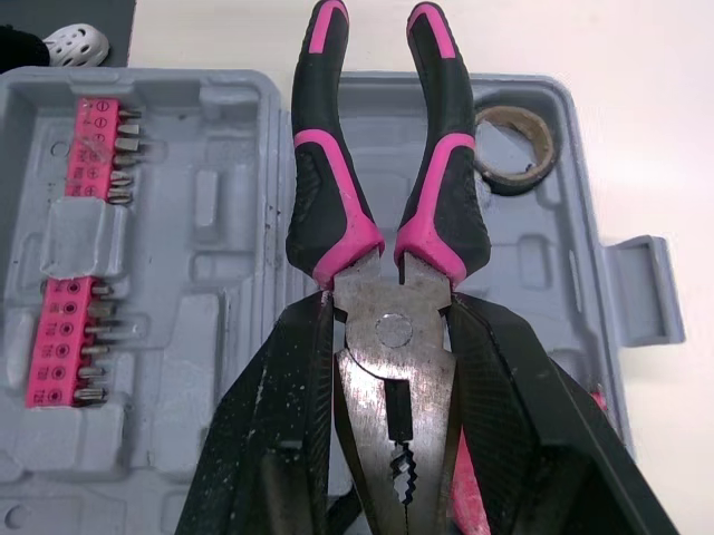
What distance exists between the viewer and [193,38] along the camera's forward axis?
21.0 centimetres

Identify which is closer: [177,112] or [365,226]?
[365,226]

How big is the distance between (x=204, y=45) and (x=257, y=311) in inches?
5.51

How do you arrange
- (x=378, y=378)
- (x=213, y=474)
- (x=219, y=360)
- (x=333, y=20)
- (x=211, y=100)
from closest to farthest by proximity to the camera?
(x=213, y=474)
(x=378, y=378)
(x=333, y=20)
(x=219, y=360)
(x=211, y=100)

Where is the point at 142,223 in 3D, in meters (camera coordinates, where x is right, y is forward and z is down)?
(-0.087, 0.177, -0.019)

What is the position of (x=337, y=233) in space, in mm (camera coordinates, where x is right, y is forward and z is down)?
(-4, 96, -8)

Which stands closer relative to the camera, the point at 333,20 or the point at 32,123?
the point at 333,20

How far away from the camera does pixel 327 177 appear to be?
0.102 m

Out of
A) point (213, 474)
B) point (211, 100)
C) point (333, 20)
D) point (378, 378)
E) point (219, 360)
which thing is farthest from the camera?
point (211, 100)

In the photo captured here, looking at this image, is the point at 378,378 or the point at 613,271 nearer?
the point at 378,378

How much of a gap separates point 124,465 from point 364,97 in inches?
6.75

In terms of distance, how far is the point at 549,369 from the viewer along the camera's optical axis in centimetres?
6.5

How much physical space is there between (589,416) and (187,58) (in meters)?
0.222

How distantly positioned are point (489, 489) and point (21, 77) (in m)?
0.226

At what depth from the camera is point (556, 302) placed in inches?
6.86

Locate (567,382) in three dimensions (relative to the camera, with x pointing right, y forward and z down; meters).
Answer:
(0.032, 0.064, 0.017)

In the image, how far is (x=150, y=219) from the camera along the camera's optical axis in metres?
0.179

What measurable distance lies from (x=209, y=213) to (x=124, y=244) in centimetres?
3.4

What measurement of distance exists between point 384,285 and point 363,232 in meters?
0.013

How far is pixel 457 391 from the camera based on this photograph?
0.289 feet

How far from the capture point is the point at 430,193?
10.1cm

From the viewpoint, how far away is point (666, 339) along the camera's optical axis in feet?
0.480

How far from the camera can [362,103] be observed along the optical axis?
0.627 ft
